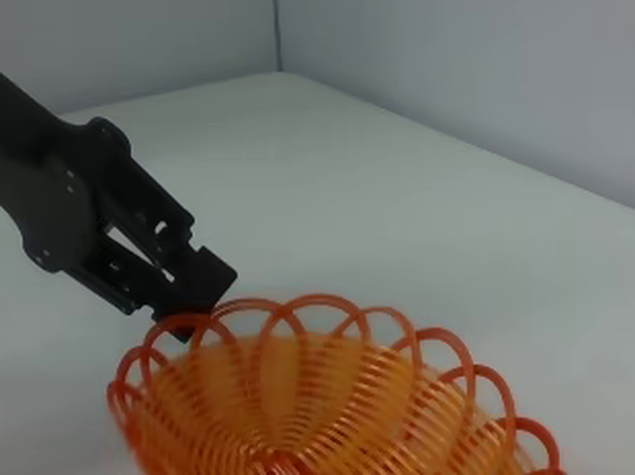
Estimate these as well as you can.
Question: Any idea how far point column 597, row 173 is from point column 521, row 324? [cm]
Answer: Best guess: 17.3cm.

Question: How far does the camera sit from point column 271, row 359? [cm]
Answer: Maybe 47.8cm.

Question: Estimate how far from the lens point column 597, row 173 is. [cm]
Answer: 69.6cm or so.

Question: camera to point column 439, row 183 distance pls
[cm]
Answer: 72.4cm or so.

Question: Under 60cm from the camera, point column 203, row 381?
Answer: Yep.

Question: How much distance separates the camera from point column 281, row 50? [cm]
Answer: Roughly 98.4cm from the viewpoint.

